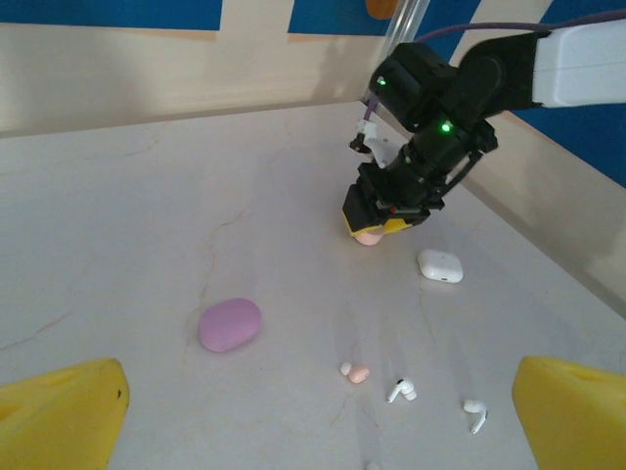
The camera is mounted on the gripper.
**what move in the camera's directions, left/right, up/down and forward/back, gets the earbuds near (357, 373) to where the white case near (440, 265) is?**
right: 12.3 cm, up: 9.3 cm, forward: 13.0 cm

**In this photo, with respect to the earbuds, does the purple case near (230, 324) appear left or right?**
left

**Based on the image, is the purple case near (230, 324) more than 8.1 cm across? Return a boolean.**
false

